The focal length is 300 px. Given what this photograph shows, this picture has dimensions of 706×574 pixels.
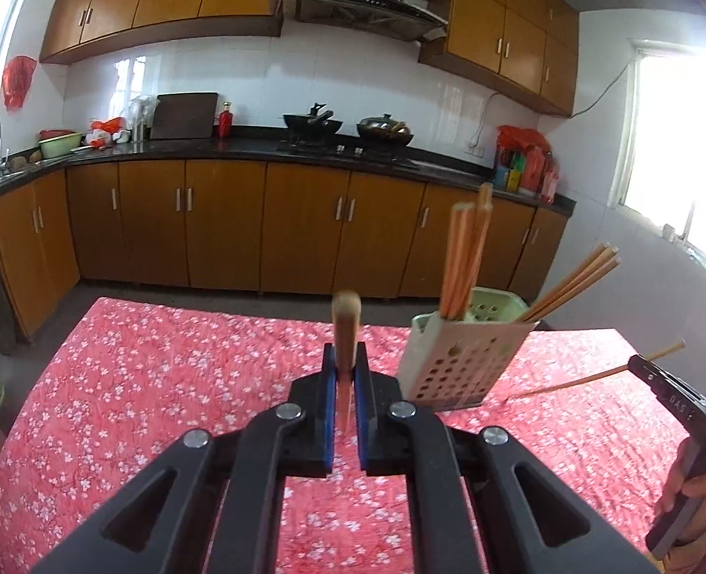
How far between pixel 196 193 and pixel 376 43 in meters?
1.388

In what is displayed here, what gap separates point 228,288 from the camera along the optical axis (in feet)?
4.752

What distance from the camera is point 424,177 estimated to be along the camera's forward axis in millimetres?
1334

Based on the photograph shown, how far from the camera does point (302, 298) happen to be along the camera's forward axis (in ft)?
5.257

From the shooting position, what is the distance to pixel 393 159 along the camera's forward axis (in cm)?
147.9

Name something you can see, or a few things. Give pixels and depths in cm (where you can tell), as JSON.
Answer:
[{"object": "red flowered cloth", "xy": [151, 376], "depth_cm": 28.5}, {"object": "single wooden chopstick", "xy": [346, 332]}, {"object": "pale perforated utensil holder", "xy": [458, 366], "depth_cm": 29.4}]

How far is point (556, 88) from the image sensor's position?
4.380 ft

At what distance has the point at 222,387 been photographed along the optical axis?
30.5 centimetres

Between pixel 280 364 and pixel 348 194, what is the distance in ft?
3.575

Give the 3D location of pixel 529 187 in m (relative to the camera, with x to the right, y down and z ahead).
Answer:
(1.192, -0.654, 1.681)

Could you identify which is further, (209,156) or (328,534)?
(209,156)

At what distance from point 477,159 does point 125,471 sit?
2.313 m

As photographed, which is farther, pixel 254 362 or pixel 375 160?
pixel 375 160

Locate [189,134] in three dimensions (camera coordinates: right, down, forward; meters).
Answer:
(-0.951, -0.888, 1.394)

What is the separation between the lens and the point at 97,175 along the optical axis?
97.4 centimetres

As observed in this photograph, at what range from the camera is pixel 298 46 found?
132.6 centimetres

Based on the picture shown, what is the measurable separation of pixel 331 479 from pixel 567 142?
2.367 meters
